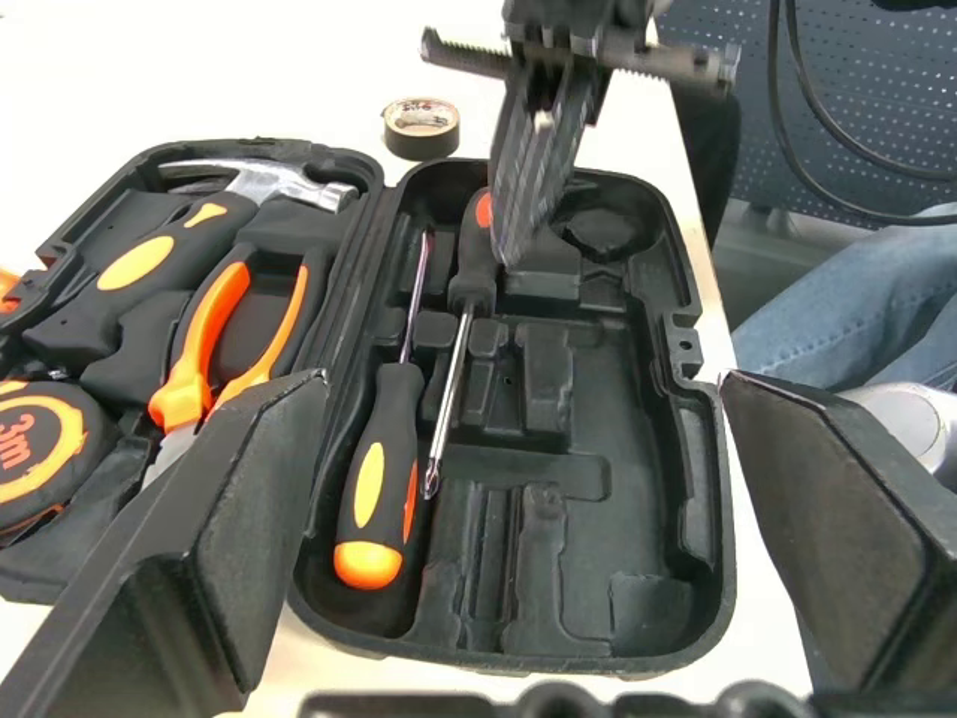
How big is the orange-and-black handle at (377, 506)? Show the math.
Real span: about 8.3 cm
Opposite edges: (365, 588), (399, 364)
Span in pixels = sqrt((399 - 365)^2 + (588 - 364)^2) = 227 px
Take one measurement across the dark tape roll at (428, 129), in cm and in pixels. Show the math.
Real span: about 4.7 cm
Opposite edges: (385, 129), (459, 129)
Span in pixels = 459 - 385 = 74 px
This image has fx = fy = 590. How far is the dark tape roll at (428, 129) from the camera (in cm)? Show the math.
Distance = focal length * real span / span in pixels = 590 * 4.7 / 74 = 37.5 cm
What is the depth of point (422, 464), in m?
0.220
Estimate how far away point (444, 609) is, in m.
0.175
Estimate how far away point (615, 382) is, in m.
0.253
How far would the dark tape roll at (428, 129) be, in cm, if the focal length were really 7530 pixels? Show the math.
Distance = focal length * real span / span in pixels = 7530 * 4.7 / 74 = 478.3 cm
